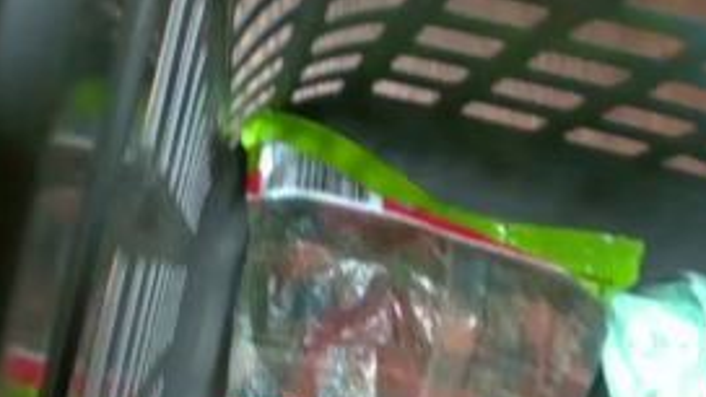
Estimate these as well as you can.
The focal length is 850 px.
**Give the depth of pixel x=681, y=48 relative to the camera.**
It's about 21.5 centimeters away.

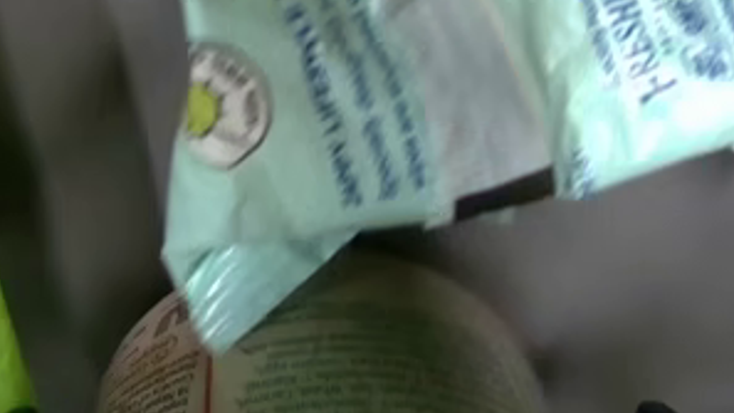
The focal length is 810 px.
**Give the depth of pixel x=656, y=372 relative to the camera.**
It's about 12.8 centimeters away.

